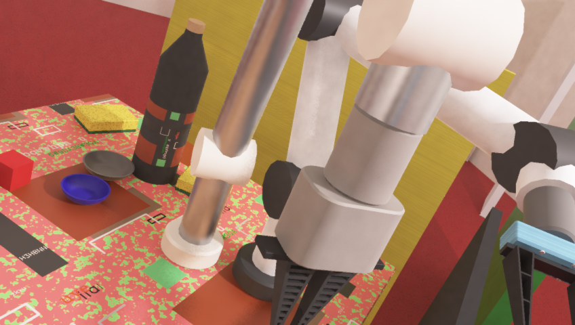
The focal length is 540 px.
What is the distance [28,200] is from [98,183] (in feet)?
0.384

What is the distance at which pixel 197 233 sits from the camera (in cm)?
83.8

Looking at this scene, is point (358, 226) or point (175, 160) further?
point (175, 160)

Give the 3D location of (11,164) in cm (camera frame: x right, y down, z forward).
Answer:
(-43.1, 0.4, 84.1)

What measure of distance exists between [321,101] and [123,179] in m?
0.433

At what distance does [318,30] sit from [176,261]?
1.345 ft

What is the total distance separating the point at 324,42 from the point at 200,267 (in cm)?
39.4

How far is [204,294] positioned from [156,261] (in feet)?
0.309

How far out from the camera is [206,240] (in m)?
0.850

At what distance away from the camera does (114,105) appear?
1173 millimetres

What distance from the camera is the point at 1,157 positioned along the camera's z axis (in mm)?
848

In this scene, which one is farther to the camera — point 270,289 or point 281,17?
point 270,289

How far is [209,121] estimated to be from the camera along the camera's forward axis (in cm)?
139.4

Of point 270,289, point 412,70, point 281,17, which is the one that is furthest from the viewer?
point 270,289

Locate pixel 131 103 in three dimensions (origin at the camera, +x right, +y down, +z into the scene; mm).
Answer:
(-789, -301, 2731)

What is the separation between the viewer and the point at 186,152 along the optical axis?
3.845 feet

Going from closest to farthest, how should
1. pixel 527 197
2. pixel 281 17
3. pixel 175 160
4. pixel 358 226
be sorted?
1. pixel 358 226
2. pixel 527 197
3. pixel 281 17
4. pixel 175 160

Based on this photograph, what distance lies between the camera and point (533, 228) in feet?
1.793

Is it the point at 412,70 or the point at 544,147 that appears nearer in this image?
the point at 412,70

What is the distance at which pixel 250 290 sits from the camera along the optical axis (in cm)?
83.8

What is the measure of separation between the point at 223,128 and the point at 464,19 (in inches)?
18.57

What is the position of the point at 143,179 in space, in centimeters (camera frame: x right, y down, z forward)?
(-27.1, 3.2, 101.2)

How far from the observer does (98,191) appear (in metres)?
0.923
